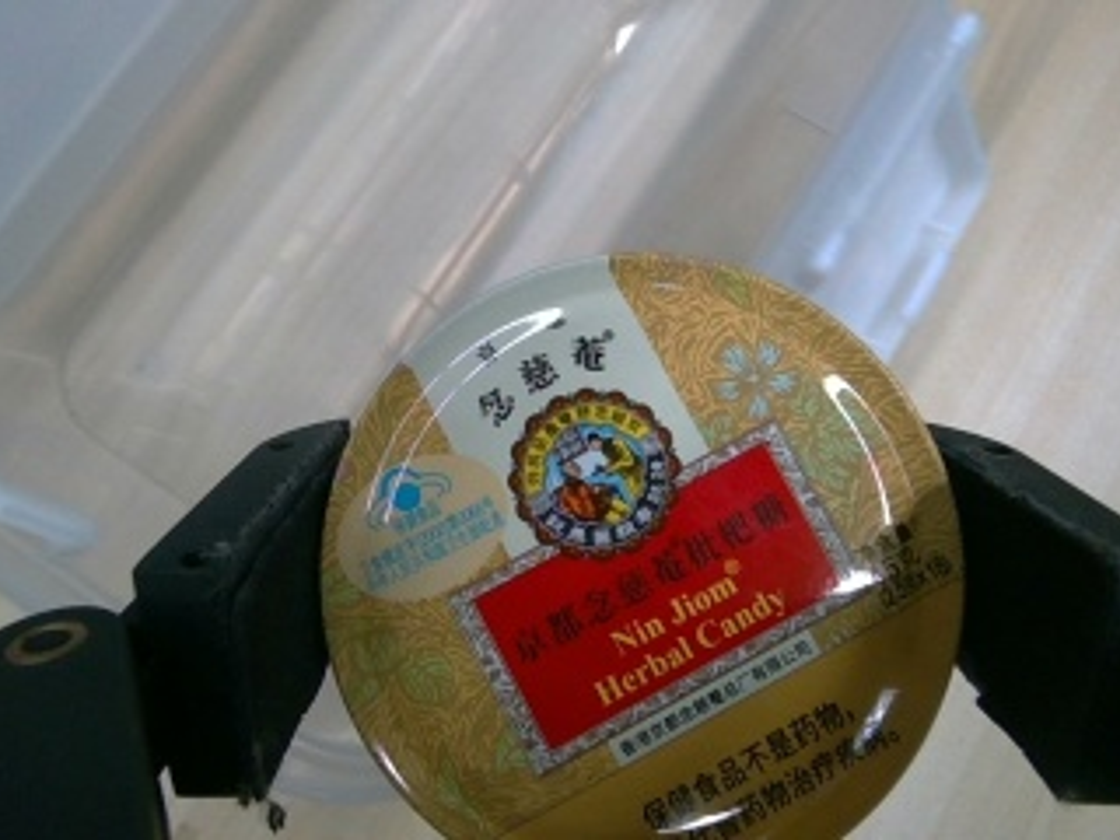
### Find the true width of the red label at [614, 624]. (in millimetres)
Something like 14 mm.

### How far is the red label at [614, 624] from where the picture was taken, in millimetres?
It's 77 mm away.

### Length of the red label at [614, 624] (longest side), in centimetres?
I make the red label at [614, 624] about 3.4 cm.

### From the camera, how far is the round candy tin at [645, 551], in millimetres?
77 mm or so.

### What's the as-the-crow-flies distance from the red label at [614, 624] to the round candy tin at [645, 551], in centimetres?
About 0.8 cm, straight-line.

